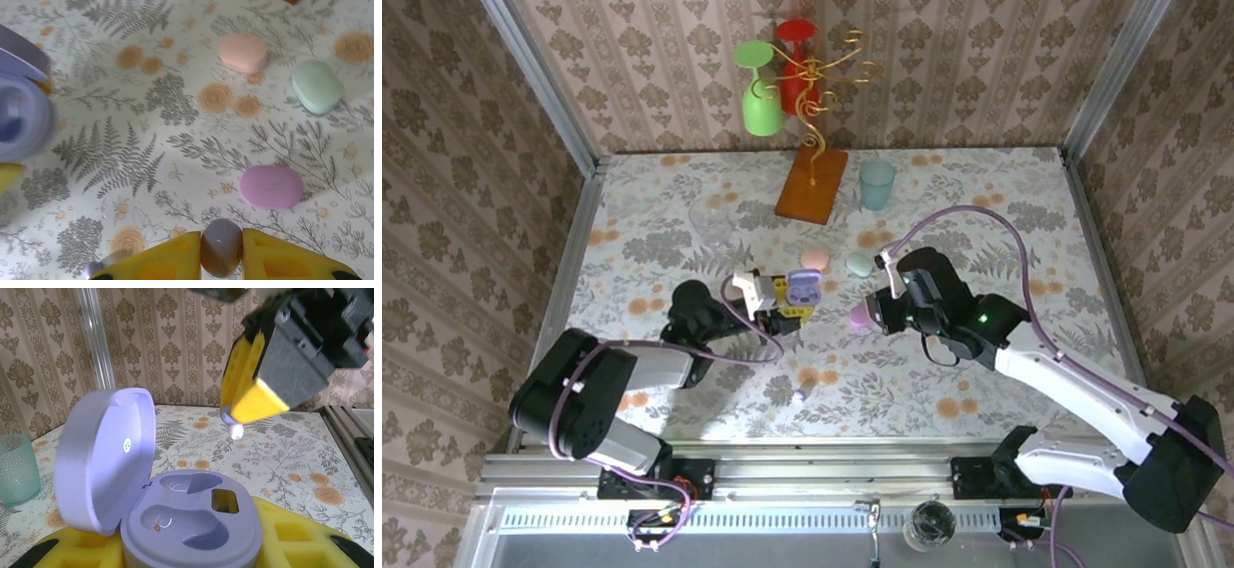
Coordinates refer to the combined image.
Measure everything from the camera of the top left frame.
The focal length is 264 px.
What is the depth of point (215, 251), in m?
0.084
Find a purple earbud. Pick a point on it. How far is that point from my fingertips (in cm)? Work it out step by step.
Where the fingertips would meet: pixel (220, 243), depth ≈ 9.3 cm
Purple earbud: pixel (221, 250), depth ≈ 8.4 cm
Ahead = object depth − fingertip depth = 8.4 − 9.3 = -0.9 cm
Right of the fingertips ≈ 0.0 cm
Down from the fingertips ≈ -0.1 cm
Distance = √(ahead² + right² + down²) = √((-0.9)² + 0.0² + (-0.1)²) = 0.9 cm
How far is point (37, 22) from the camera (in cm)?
44.0
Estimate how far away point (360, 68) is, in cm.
29.4
